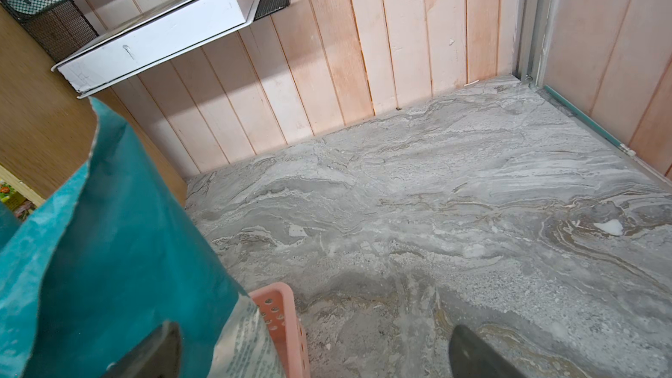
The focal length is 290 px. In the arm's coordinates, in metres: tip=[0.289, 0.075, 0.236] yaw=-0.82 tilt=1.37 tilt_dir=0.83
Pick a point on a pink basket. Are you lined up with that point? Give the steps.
Pink basket: at (274, 301)
Spot straight below the gripper: below the image
Error right in the image ≈ -0.105 m
Error up in the image ≈ 0.113 m
Image right, in the arm's axes = (cos(yaw), sin(yaw)) = (cos(-0.82), sin(-0.82)) = (0.682, -0.731)
Image up, in the arm's axes = (-sin(yaw), cos(yaw)) = (0.731, 0.682)
Move = error right × image right + error up × image up = -0.105 × (0.682, -0.731) + 0.113 × (0.731, 0.682) = (0.011, 0.154) m
Target = tip + move = (0.289, 0.075) + (0.011, 0.154) = (0.300, 0.229) m
Length of the move = √(0.011² + 0.154²) = 0.154 m
Lined up (within 0.02 m)? 0.154 ≥ 0.02, so no
